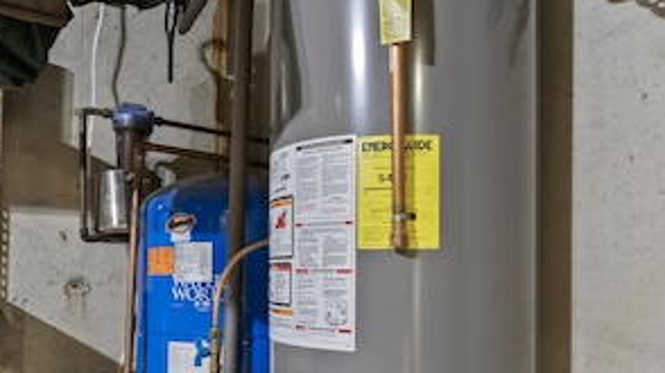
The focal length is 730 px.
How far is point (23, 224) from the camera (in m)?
2.356
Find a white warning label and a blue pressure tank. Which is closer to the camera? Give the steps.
White warning label: pixel (313, 245), depth ~ 137.0 cm
Blue pressure tank: pixel (186, 319), depth ~ 199.1 cm
Comparison: 137.0 < 199.1
Answer: white warning label
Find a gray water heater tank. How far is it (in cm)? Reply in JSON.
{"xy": [428, 299], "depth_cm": 131.1}
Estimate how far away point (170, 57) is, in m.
2.571
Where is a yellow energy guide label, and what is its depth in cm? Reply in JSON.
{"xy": [415, 188], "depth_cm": 130.5}
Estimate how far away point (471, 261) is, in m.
1.324
